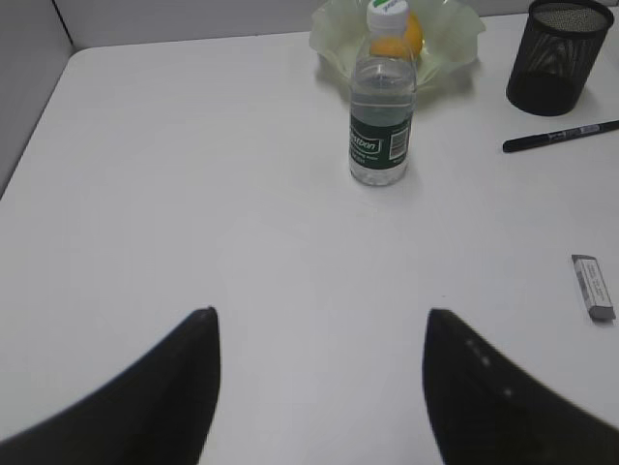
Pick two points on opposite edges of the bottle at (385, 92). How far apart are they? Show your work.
True size ≈ 5.5 cm
Endpoints: (350, 90), (415, 94)
Apparent size = √((415 - 350)² + (94 - 90)²) = 65 px
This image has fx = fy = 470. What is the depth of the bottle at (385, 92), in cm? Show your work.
Distance = focal length · true size / apparent size = 470 · 5.5 / 65 = 39.8 cm
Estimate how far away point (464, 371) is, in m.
0.09
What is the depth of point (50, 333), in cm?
38.2
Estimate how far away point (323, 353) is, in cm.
36.2
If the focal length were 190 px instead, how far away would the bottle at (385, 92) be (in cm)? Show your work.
Distance = focal length · true size / apparent size = 190 · 5.5 / 65 = 16.1 cm
